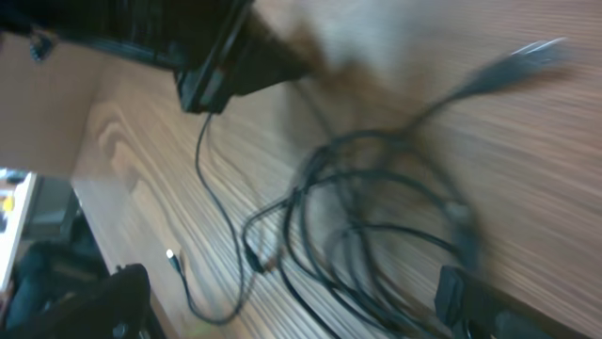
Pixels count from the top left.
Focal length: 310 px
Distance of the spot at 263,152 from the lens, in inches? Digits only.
11.8
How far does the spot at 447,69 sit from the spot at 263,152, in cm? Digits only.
17.3
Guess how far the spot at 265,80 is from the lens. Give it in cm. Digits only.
23.4
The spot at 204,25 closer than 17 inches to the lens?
Yes.
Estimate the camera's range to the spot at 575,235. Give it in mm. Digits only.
150
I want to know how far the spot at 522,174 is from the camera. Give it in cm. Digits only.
16.6
